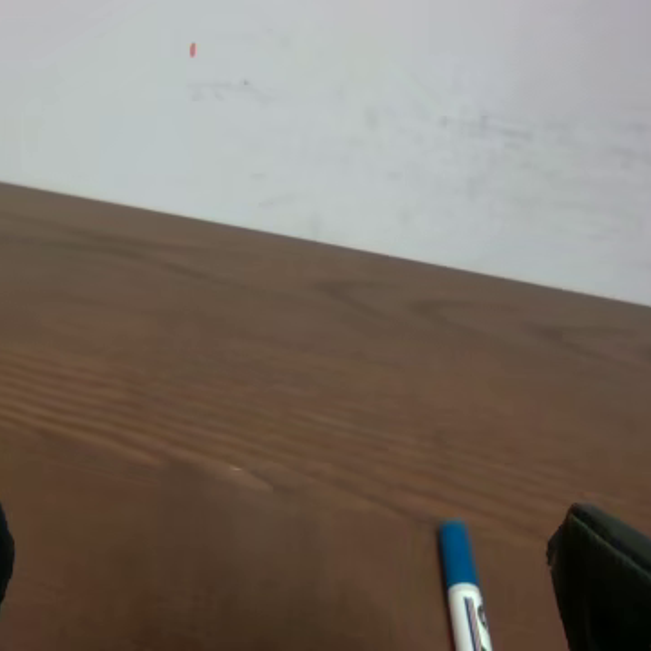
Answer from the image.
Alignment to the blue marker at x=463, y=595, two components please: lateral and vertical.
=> Move 0.085 m right and 0.153 m down.
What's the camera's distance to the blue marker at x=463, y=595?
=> It's about 0.264 m away.
